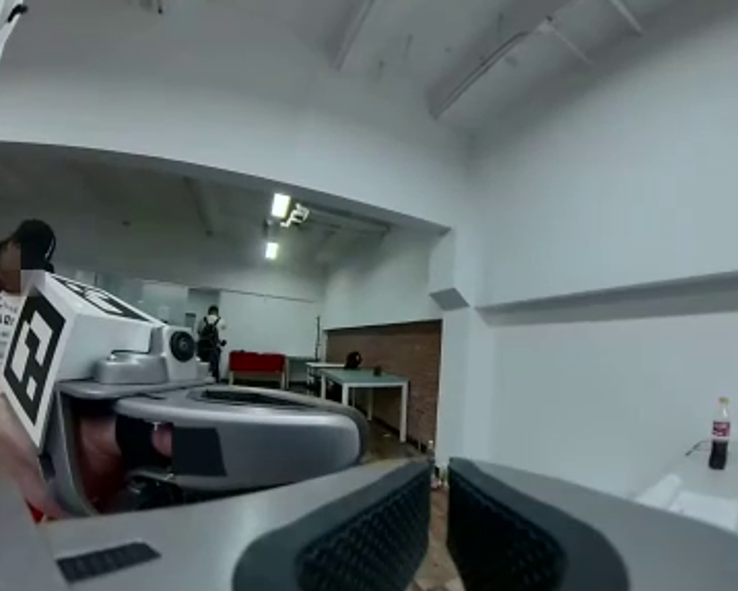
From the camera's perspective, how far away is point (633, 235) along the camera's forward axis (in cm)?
120.5

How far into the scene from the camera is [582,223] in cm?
151.5

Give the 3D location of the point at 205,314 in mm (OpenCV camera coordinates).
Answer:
(-3226, 340, 5979)

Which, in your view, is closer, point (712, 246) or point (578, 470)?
point (712, 246)

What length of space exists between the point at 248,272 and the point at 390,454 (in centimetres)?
456.1

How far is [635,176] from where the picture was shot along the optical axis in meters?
1.207

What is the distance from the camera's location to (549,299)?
5.772ft

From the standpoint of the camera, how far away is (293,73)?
217.5 centimetres

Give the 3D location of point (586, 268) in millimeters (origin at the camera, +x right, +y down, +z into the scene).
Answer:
(1196, -162, 1460)

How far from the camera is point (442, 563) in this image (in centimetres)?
129.0

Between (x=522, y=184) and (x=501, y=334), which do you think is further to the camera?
(x=501, y=334)

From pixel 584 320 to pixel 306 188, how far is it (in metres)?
2.034

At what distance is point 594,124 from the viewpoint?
1.459 metres

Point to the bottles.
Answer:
(720,437)

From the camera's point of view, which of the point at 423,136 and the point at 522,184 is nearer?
the point at 522,184

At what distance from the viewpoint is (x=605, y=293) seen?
4.610ft

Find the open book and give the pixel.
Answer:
[699, 503]

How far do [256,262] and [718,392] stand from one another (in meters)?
6.669

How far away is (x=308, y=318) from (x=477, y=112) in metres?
4.919
